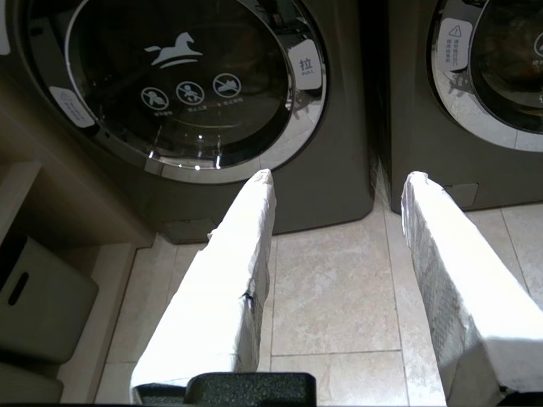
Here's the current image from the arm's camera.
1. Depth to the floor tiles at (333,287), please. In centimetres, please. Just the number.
105.5
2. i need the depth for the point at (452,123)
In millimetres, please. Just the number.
794
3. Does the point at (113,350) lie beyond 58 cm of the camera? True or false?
True.
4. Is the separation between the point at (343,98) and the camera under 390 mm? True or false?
False.
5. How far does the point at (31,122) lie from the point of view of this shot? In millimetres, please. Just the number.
890
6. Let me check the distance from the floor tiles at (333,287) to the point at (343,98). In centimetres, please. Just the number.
53.6
